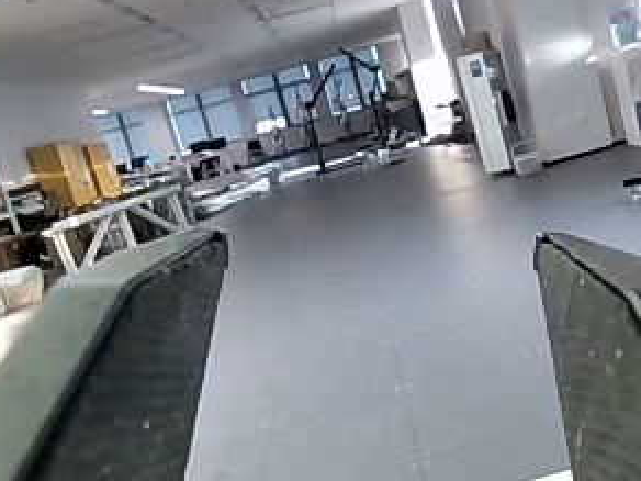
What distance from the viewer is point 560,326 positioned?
0.288 ft

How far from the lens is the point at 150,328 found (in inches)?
3.09

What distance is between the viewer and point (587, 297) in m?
0.08

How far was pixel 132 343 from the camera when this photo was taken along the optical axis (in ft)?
0.24

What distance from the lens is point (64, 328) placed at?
0.233ft

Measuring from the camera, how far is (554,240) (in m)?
0.09

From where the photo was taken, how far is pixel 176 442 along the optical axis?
3.39 inches

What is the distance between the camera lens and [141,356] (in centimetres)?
7.7
